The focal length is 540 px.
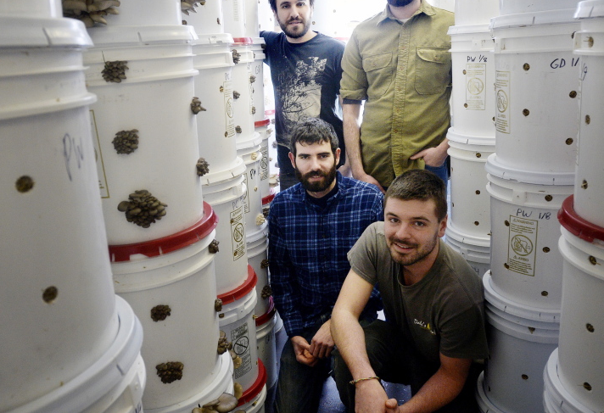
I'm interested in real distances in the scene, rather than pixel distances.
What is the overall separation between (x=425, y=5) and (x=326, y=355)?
5.88ft

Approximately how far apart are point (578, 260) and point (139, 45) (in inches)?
45.7

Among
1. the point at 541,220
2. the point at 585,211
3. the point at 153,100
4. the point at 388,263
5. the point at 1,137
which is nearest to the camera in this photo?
the point at 1,137

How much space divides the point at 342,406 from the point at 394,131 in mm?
1366

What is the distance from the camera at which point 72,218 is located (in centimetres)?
89

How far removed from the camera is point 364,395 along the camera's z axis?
1.77m

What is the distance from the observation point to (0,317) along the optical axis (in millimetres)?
821

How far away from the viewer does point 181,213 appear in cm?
148

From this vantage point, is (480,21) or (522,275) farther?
(480,21)

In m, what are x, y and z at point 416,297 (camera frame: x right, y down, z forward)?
(0.41, 0.32, 1.90)

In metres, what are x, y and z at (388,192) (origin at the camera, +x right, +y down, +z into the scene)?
(0.31, -0.05, 1.86)

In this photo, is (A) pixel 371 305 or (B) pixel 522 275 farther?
(A) pixel 371 305

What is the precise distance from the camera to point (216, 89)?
1966mm

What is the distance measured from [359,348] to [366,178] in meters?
1.17

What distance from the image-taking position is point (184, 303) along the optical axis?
154 cm

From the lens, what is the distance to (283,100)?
3081 mm

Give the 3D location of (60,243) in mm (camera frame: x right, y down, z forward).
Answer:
(-378, 58, 878)

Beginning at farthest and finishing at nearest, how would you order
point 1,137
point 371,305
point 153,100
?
point 371,305 > point 153,100 > point 1,137

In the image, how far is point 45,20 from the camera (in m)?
0.82

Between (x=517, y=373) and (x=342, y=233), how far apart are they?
91cm

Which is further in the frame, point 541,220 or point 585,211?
point 541,220

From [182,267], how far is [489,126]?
146 centimetres

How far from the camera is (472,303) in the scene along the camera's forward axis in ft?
6.02
